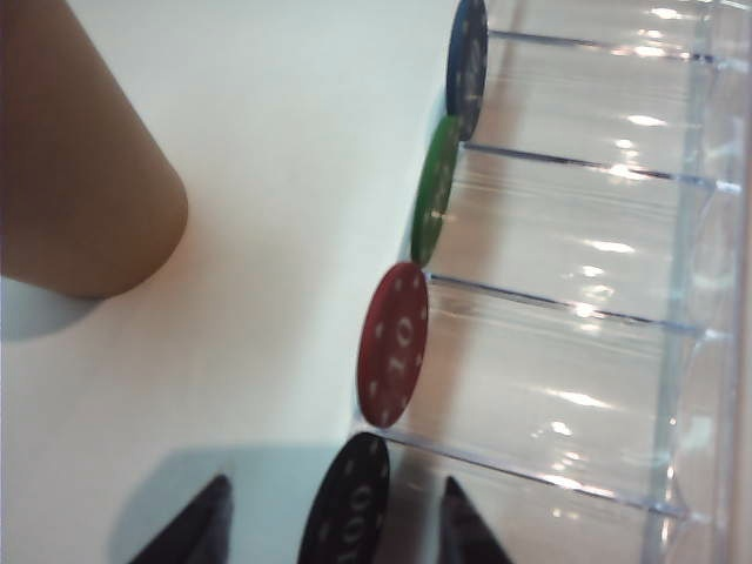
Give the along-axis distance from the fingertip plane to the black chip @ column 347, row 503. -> 0.5 cm
